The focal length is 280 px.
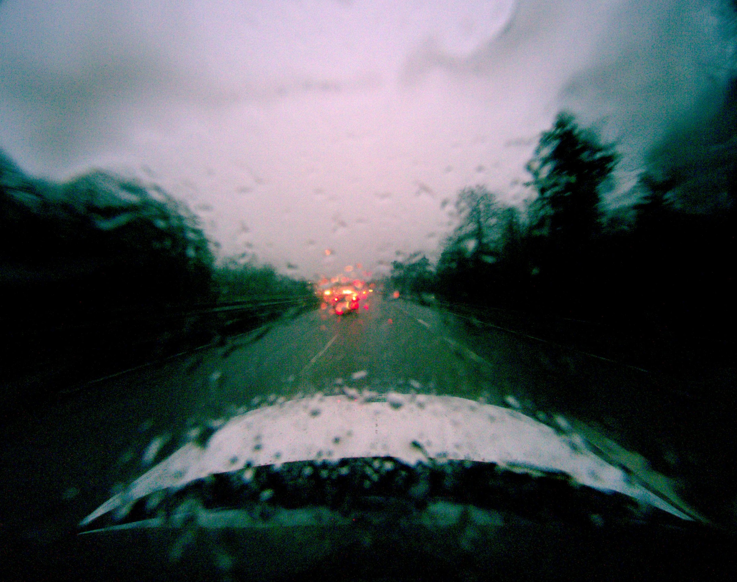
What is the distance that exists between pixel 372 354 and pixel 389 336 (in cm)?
255

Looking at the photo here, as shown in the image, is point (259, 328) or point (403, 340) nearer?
point (403, 340)

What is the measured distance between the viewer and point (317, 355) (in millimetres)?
6604

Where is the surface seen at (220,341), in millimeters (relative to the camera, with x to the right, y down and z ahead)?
(-4916, 1661, 8855)

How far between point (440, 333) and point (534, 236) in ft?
58.2

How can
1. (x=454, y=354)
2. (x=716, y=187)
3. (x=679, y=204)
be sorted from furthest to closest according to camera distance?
(x=679, y=204), (x=716, y=187), (x=454, y=354)

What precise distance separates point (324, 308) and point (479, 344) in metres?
10.2

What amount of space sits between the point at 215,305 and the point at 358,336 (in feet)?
19.1

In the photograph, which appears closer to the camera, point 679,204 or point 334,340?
point 334,340

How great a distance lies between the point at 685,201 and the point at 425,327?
12.5 metres

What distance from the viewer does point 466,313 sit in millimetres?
19250

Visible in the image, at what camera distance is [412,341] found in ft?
27.1

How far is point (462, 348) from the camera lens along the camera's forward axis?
7.25 m

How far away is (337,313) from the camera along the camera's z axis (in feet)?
54.0

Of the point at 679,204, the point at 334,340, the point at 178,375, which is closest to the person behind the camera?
the point at 178,375

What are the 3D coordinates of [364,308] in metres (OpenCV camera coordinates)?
(-0.55, 1.14, 16.58)

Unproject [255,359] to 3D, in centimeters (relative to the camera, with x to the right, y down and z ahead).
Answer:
(-268, 156, 624)

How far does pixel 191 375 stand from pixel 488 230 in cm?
3910

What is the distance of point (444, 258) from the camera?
40086 millimetres

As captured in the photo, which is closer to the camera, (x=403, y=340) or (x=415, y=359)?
(x=415, y=359)

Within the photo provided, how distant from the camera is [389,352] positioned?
22.3 feet

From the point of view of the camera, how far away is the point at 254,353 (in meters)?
6.78

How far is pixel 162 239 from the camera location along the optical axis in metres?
34.8
